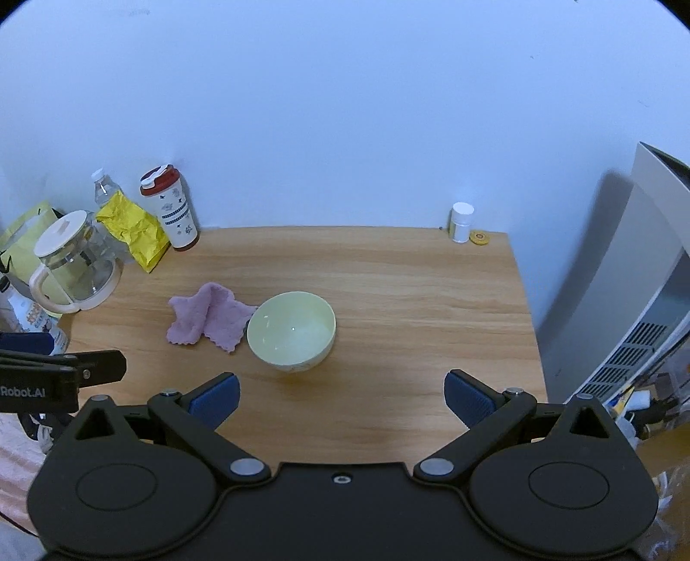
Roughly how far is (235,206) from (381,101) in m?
0.36

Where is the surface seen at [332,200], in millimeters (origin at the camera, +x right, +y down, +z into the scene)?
(-18, -184, 582)

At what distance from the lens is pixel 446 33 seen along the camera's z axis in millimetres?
315

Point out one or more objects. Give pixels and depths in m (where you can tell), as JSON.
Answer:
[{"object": "yellow foil bag", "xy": [132, 228], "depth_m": 0.551}, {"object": "pale yellow-green bowl", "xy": [291, 330], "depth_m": 0.432}, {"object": "cream lid", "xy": [62, 233]}, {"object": "small white jar", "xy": [462, 222], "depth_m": 0.525}, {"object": "red-lidded tumbler", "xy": [170, 207], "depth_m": 0.545}, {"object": "crumpled pink cloth", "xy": [207, 317], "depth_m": 0.486}]

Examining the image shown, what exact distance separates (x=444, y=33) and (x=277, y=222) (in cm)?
47.5

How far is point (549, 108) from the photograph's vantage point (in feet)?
1.18

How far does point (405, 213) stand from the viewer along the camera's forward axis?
0.58 meters

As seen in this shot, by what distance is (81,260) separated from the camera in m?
0.49

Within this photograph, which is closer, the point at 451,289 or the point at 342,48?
the point at 342,48

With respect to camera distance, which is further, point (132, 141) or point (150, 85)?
point (132, 141)

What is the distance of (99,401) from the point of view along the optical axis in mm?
73

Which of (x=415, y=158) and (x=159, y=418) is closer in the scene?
(x=159, y=418)

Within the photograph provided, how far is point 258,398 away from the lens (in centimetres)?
39.8

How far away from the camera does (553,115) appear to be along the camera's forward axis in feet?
1.20

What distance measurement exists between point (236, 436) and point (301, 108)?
0.49 metres

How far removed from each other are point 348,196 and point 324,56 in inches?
10.30

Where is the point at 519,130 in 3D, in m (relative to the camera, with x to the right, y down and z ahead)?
(0.284, -0.268, 0.406)

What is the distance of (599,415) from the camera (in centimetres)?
6.4
